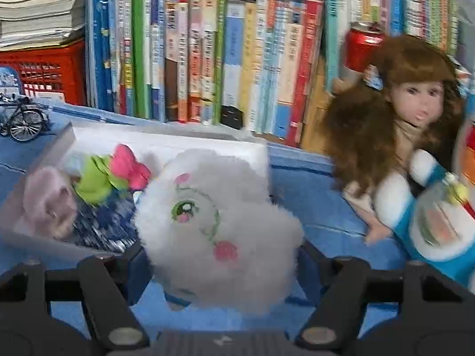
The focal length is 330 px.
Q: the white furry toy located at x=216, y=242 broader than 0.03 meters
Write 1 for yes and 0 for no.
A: 1
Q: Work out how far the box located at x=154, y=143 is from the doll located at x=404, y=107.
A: 0.335 meters
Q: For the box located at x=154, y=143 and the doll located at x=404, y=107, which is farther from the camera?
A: The box
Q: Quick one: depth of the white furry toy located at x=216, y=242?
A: 0.115 meters
